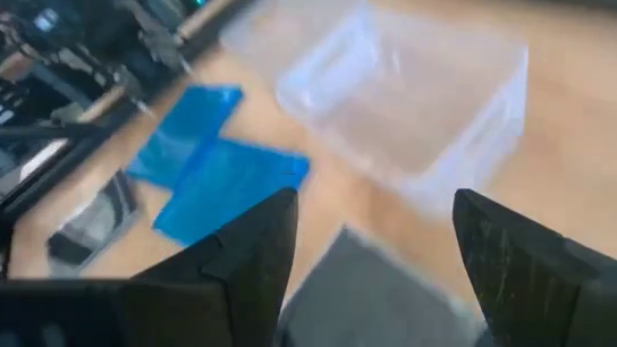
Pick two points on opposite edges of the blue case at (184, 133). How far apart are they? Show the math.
Actual size ~ 17.1 cm
Edges: (149, 181), (221, 86)
Size in pixels = sqrt((221 - 149)**2 + (181 - 86)**2) = 119 px
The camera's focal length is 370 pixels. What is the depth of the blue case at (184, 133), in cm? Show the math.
Depth = focal length * actual size / size in pixels = 370 * 17.1 / 119 = 53.2 cm
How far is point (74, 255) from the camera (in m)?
0.49
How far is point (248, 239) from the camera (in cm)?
6.9
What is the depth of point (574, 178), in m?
0.26
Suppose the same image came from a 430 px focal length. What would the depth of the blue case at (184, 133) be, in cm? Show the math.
Depth = focal length * actual size / size in pixels = 430 * 17.1 / 119 = 61.8 cm
